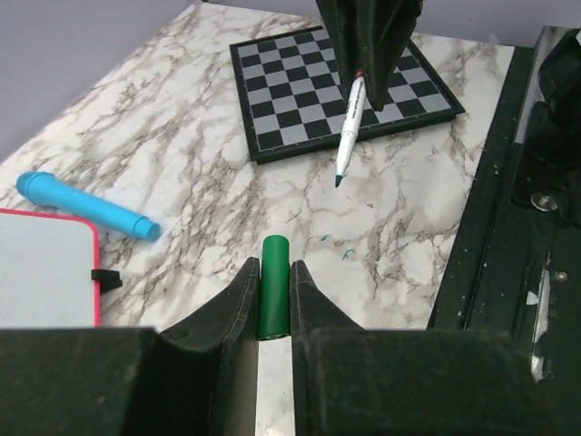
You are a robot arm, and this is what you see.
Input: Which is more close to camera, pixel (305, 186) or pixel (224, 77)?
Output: pixel (305, 186)
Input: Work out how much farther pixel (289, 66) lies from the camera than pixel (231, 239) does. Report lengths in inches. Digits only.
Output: 6.3
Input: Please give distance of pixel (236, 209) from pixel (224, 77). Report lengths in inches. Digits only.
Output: 12.2
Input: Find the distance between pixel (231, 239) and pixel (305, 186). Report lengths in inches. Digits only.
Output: 4.9
